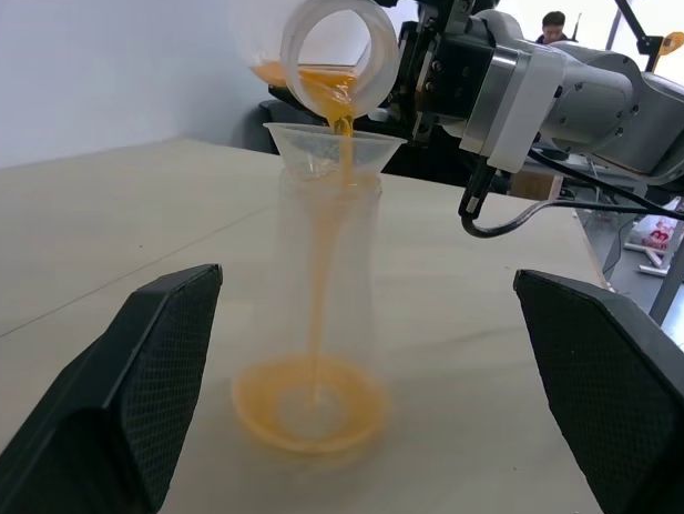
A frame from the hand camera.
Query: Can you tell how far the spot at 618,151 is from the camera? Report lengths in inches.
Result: 10.0 inches, roughly.
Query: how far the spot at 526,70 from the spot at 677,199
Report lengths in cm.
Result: The distance is about 18.3 centimetres.
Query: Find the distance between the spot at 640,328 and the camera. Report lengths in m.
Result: Estimated at 0.068 metres.
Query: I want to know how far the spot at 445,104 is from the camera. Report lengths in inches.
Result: Its depth is about 7.9 inches.
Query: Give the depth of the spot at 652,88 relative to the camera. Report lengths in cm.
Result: 23.6 centimetres.
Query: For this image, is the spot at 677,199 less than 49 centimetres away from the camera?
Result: yes
